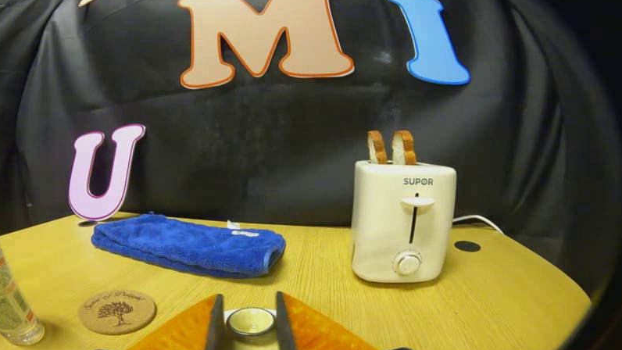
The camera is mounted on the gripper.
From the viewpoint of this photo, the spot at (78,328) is 12.5 cm away.
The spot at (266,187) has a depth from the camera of 57.7 cm.
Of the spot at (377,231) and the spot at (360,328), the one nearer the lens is the spot at (360,328).
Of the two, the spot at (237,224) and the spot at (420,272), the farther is the spot at (237,224).
